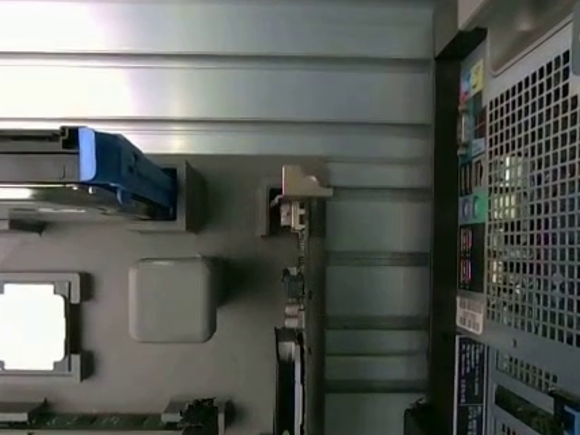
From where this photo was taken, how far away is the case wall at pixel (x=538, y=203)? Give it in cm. 22.3 cm.
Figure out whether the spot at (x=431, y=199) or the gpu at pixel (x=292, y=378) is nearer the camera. The gpu at pixel (x=292, y=378).
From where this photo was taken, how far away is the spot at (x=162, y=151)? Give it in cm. 32.7 cm.
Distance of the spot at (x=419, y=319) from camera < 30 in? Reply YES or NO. YES.
